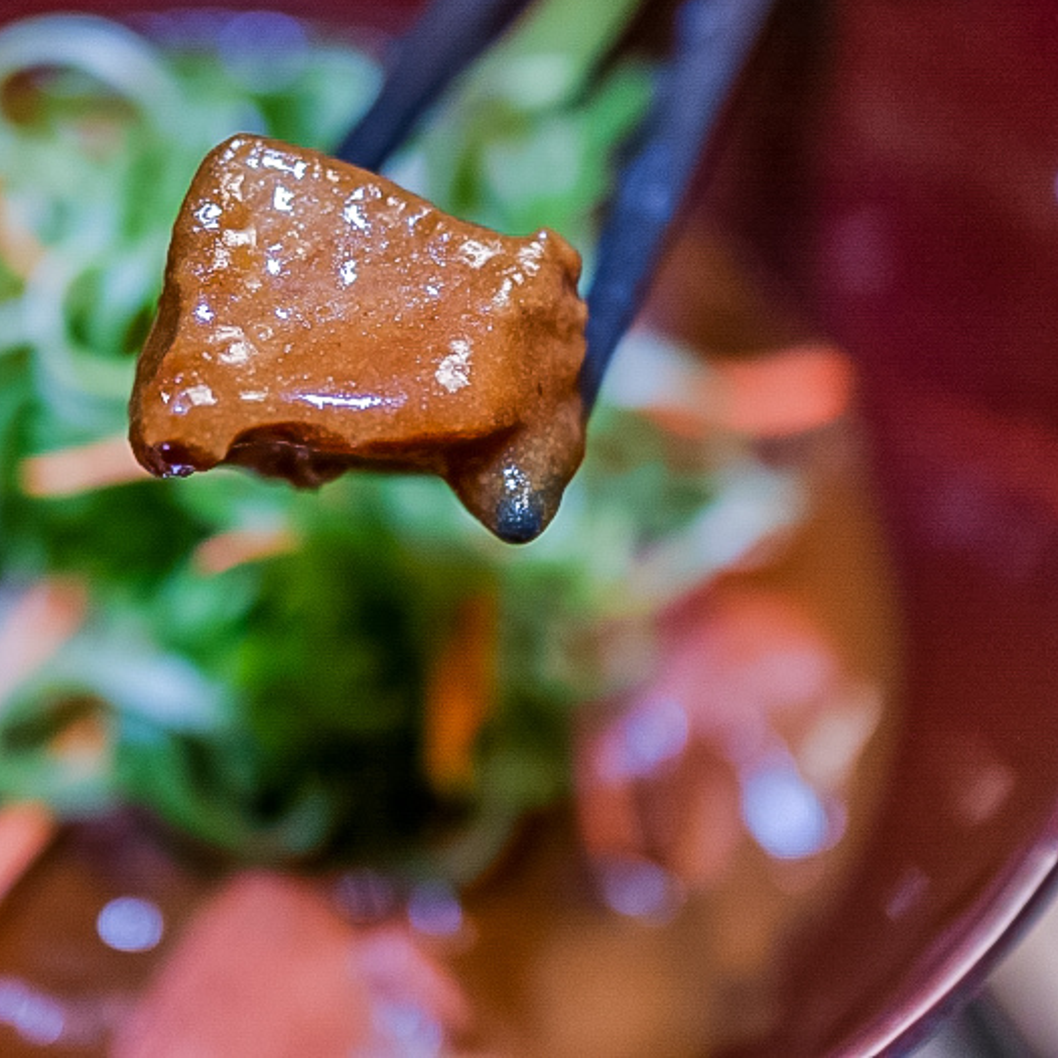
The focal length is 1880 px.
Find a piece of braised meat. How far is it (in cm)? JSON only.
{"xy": [361, 339], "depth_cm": 10.4}
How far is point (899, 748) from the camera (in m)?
0.140
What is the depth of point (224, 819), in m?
0.141
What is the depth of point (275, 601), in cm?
14.2
